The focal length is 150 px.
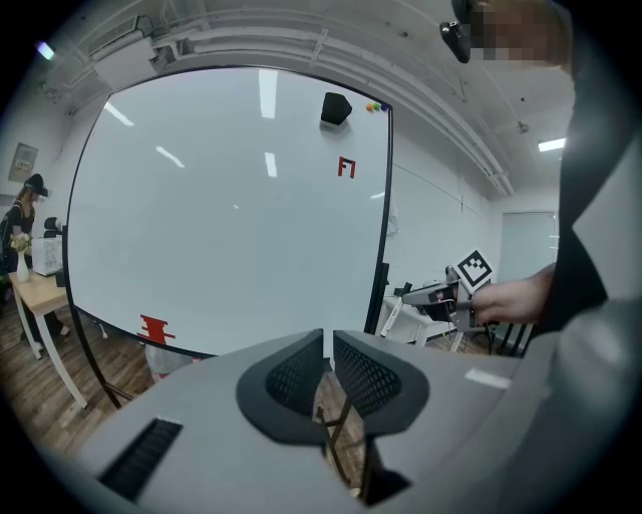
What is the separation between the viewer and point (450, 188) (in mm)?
1725

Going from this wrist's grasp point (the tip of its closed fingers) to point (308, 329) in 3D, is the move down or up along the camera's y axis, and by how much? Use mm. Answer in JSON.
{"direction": "down", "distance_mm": 151}

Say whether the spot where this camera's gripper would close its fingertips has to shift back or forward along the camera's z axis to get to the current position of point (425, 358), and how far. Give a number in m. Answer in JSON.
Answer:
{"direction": "back", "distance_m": 0.052}

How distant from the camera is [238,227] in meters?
0.322

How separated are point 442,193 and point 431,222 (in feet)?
1.710

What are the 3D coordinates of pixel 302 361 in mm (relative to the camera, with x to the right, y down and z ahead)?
(-12, 63, 79)

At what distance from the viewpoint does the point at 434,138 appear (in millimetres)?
1564

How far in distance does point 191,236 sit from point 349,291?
1.419 ft

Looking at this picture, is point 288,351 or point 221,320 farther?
point 221,320

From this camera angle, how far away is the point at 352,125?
36.4cm

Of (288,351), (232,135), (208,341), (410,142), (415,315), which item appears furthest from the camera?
(410,142)

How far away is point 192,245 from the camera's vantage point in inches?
11.62

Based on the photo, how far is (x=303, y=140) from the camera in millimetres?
335

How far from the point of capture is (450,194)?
1.732 metres

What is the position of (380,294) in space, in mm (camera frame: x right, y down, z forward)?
(177, 117, 435)

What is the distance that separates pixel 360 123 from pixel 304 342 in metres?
0.554

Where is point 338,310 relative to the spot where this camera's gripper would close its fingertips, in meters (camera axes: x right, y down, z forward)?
(0.038, 0.101, 0.302)

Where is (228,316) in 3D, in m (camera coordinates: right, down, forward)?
(-0.239, 0.154, 0.335)

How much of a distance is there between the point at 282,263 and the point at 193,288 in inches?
9.39

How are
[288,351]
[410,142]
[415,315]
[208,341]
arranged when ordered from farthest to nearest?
[410,142] > [415,315] > [208,341] > [288,351]

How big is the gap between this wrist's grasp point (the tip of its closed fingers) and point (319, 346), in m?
0.019

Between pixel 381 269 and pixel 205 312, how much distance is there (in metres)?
0.500

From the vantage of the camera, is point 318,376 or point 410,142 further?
point 410,142

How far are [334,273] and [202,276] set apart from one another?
33.5cm

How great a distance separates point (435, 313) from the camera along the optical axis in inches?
10.95

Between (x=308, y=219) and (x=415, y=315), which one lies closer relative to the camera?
(x=308, y=219)

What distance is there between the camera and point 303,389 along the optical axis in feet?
0.250
